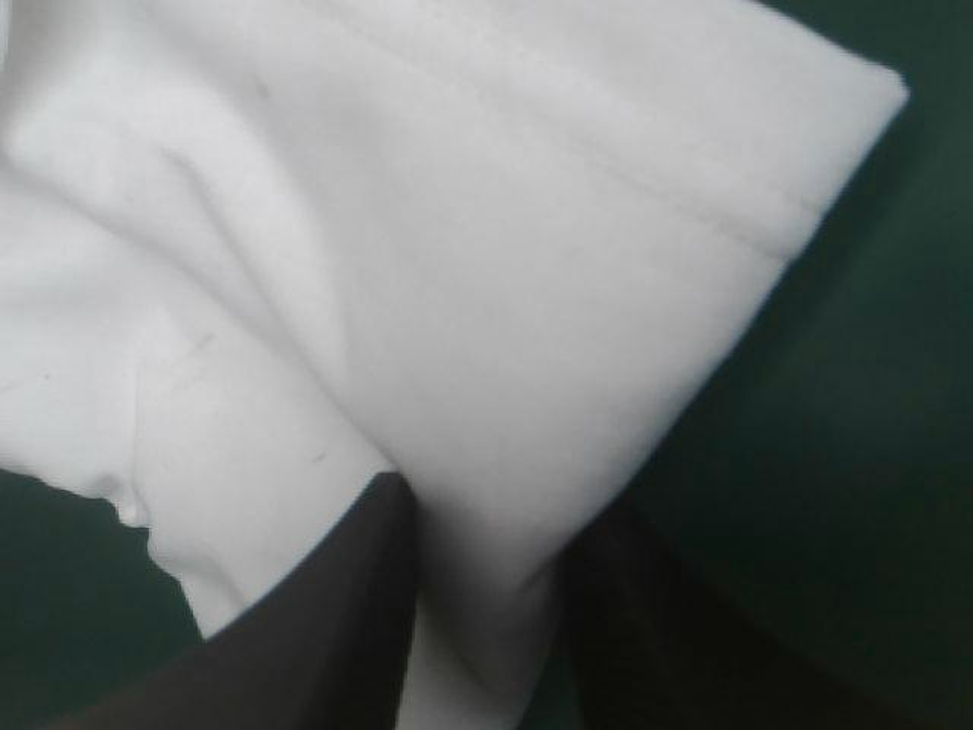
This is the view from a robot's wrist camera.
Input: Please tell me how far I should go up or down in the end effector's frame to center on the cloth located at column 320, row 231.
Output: up by 0.045 meters
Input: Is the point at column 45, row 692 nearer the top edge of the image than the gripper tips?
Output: no
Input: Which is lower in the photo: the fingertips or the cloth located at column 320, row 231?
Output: the fingertips
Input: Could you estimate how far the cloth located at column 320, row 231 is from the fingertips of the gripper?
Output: around 0.056 meters
